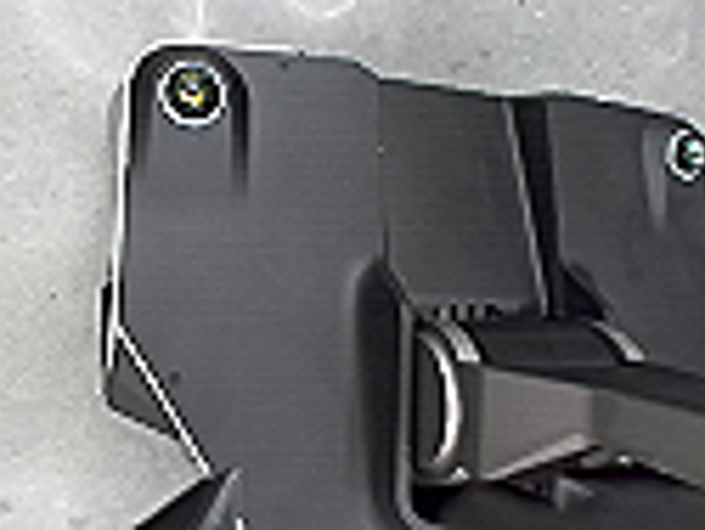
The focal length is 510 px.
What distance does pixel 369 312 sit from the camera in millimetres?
440

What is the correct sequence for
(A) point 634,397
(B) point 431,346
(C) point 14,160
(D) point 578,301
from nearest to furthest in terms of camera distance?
(A) point 634,397, (B) point 431,346, (D) point 578,301, (C) point 14,160

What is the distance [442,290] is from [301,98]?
0.742 ft

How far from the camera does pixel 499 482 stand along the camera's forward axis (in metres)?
0.300

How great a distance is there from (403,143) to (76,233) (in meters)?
0.442

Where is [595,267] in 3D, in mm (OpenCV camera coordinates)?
(247, 3, 547)

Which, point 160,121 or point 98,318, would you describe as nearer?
point 160,121

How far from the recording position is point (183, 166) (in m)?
0.415

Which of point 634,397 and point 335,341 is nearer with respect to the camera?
point 634,397

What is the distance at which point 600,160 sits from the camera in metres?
0.573

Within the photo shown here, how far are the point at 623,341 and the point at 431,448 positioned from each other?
0.582 ft

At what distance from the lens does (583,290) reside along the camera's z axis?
523mm

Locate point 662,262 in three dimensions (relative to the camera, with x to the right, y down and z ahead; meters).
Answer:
(0.331, -0.003, 0.579)

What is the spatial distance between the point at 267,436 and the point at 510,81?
2.466 feet

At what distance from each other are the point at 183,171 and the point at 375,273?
18.4 centimetres

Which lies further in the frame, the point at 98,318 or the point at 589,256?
the point at 98,318

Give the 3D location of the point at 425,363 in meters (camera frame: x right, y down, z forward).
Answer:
(0.055, 0.075, 0.397)

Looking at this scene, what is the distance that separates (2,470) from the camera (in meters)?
0.625

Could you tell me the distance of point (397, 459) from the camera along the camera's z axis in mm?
412

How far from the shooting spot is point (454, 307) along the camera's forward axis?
509mm

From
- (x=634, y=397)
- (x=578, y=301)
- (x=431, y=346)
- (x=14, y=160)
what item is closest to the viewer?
(x=634, y=397)

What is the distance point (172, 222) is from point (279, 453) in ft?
0.672

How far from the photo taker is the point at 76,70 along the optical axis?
654mm
